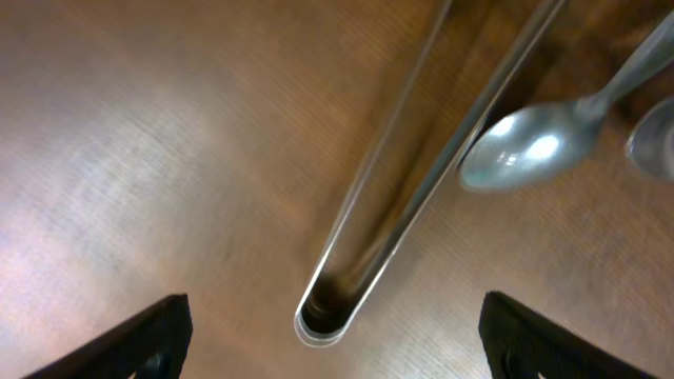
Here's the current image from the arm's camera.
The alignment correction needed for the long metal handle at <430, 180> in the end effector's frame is 4 cm to the right and 2 cm up.
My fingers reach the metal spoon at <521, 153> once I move 6 cm to the right, 3 cm up and 4 cm forward.
